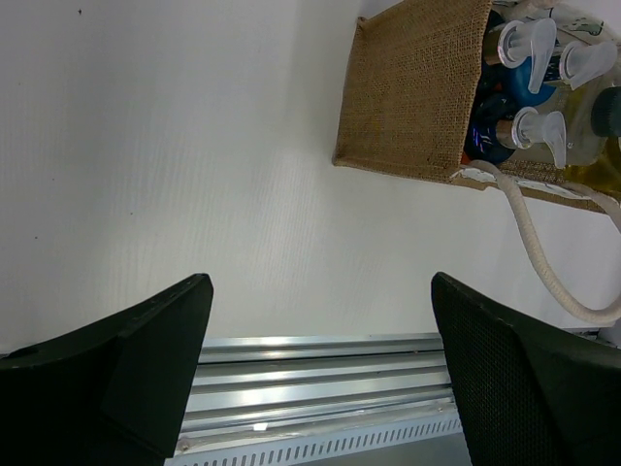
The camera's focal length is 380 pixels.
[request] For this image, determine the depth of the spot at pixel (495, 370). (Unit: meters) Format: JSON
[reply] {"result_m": 0.094}
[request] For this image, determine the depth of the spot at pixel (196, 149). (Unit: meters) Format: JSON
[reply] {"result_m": 0.324}
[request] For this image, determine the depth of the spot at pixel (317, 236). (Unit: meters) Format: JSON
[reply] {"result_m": 0.394}
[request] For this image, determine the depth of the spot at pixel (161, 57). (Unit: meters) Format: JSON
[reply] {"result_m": 0.296}
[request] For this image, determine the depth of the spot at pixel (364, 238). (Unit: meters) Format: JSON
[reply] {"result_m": 0.419}
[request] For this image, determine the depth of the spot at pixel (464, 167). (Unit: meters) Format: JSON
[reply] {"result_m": 0.248}
